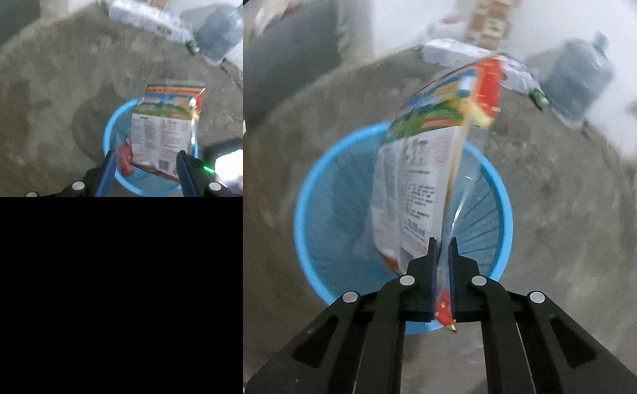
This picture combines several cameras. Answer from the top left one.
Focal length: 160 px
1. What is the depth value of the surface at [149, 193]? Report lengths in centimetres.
The range from the camera to the surface at [149, 193] is 31.8 cm.
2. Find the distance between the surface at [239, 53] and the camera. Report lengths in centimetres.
From the lens, the surface at [239, 53] is about 97.9 cm away.
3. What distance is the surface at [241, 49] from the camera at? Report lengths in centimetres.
Looking through the camera, the surface at [241, 49] is about 95.0 cm away.
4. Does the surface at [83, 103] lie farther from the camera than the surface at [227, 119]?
nope
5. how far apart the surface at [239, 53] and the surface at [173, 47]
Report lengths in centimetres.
A string stretched from the surface at [239, 53] to the surface at [173, 47] would measure 57.8 cm.
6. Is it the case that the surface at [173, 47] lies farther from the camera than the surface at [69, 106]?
yep
